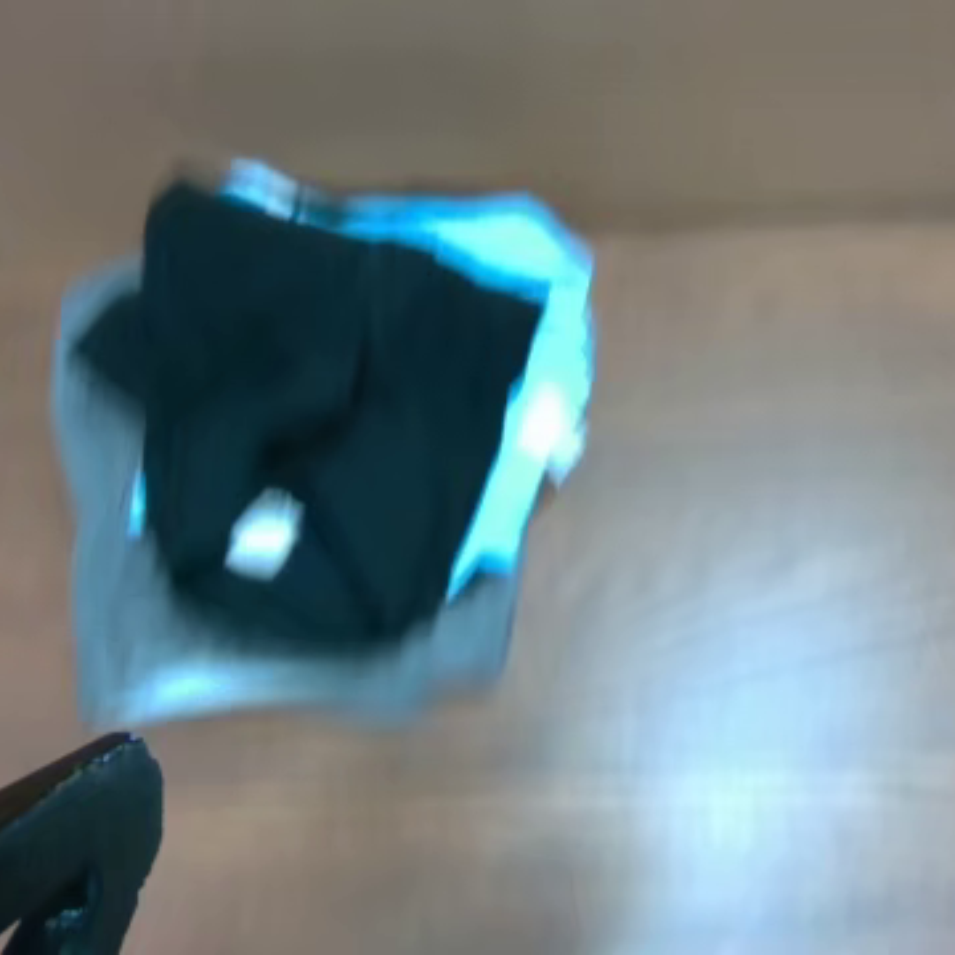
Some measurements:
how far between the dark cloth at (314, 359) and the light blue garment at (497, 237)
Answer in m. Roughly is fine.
~0.14 meters
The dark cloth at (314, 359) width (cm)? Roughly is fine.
~20 centimeters
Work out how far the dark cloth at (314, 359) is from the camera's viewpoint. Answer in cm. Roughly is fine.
~39 centimeters
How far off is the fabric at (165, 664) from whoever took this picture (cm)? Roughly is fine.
~44 centimeters
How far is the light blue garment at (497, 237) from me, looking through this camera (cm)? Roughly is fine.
~47 centimeters
